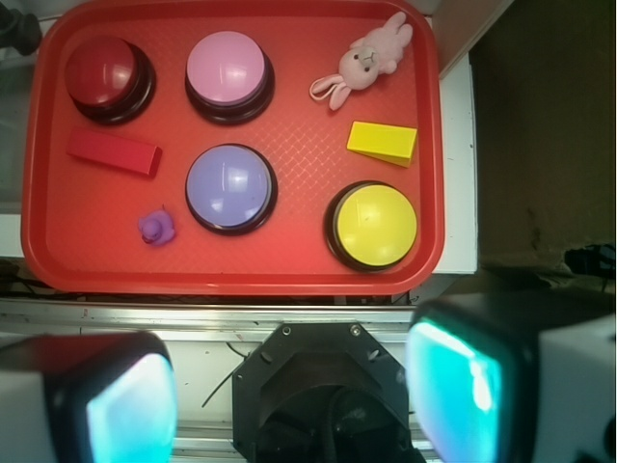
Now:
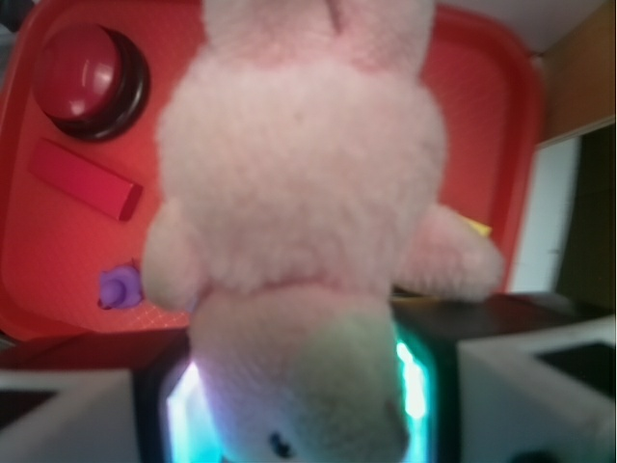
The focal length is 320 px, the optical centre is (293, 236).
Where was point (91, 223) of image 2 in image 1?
[123, 185]
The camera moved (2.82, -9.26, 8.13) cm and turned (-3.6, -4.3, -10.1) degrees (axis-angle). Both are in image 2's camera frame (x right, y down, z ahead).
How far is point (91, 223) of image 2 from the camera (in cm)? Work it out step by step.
In image 1: (123, 185)
Lens distortion: too large to triangulate
Estimated depth: about 26.1 cm
